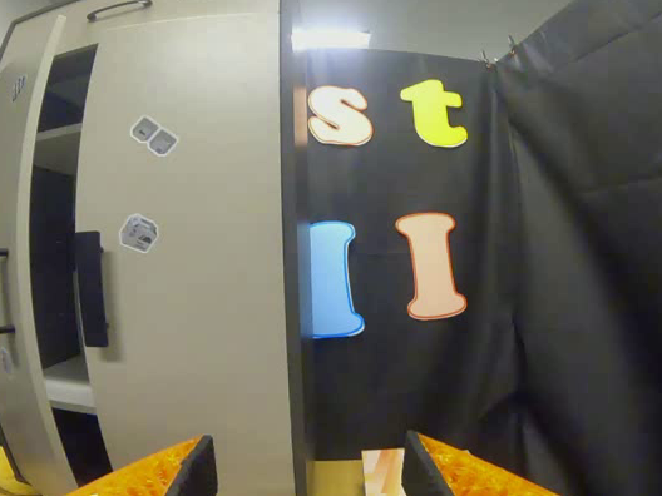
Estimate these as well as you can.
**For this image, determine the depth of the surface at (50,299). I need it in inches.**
Depth: 25.0 in.

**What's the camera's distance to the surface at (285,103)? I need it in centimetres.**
About 44.1 cm.

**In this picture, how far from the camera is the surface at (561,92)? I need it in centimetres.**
The surface at (561,92) sits about 83.2 cm away.

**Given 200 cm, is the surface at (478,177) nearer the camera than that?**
yes

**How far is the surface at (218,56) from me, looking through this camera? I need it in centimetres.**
That's 42.2 cm.

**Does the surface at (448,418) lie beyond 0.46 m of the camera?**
yes

